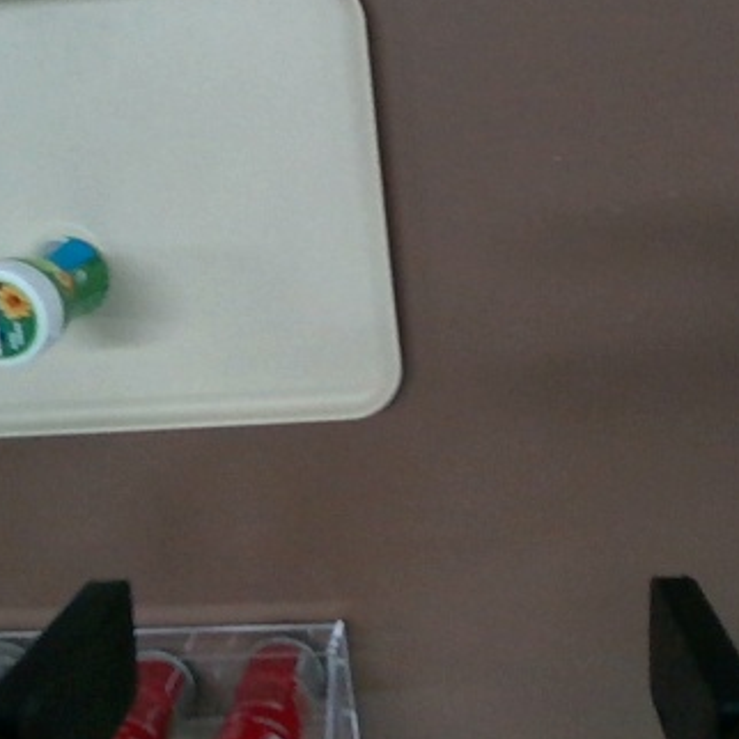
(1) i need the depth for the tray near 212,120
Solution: roughly 50.6 centimetres
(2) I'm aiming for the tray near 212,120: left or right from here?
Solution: left
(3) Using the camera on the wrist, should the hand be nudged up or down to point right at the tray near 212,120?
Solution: up
